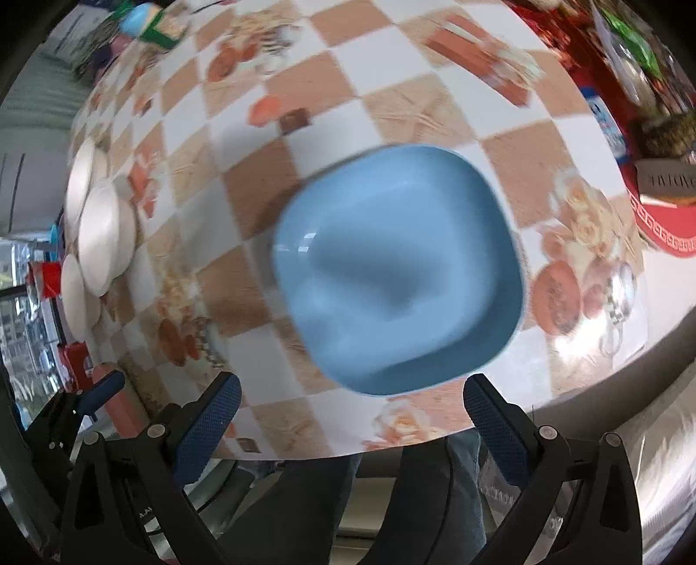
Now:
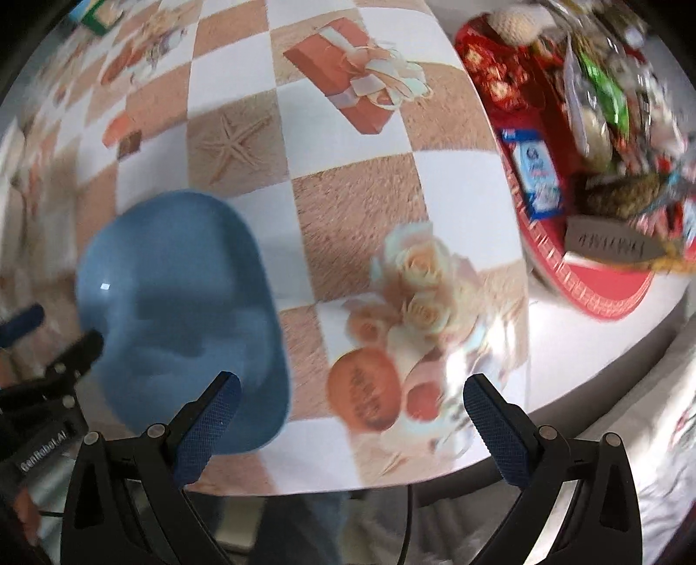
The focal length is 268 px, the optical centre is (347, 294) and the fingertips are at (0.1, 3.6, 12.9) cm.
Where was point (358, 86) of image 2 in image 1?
[498, 70]
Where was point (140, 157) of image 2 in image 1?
[315, 129]
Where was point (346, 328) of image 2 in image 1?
[541, 248]
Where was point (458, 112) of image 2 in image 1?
[566, 87]
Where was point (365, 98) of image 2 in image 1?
[508, 80]
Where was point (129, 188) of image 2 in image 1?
[312, 156]
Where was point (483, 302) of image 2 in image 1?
[614, 221]
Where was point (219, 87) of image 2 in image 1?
[377, 70]
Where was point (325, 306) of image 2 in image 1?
[525, 232]
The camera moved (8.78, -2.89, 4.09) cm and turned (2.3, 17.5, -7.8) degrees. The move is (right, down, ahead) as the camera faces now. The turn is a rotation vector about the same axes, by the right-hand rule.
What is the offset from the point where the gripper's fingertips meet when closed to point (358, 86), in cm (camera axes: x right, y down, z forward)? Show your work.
Match in image 1: (498, 70)
Lens distortion: too large to triangulate
Estimated depth ≈ 12.3 cm
Right of the camera ≈ 0.6 cm
Down from the camera ≈ -12.4 cm
Offset = (right, down, depth) − fingertips = (0.6, -12.4, 12.3) − (0.1, 3.6, 12.9) = (0.5, -16.0, -0.6) cm
Between the fingers? no
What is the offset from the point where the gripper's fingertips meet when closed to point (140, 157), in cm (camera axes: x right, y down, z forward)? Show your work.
Match in image 1: (315, 129)
Lens distortion: too large to triangulate
Estimated depth ≈ 13.2 cm
Right of the camera ≈ -15.2 cm
Down from the camera ≈ -10.1 cm
Offset = (right, down, depth) − fingertips = (-15.2, -10.1, 13.2) − (0.1, 3.6, 12.9) = (-15.3, -13.7, 0.3) cm
Between the fingers? no
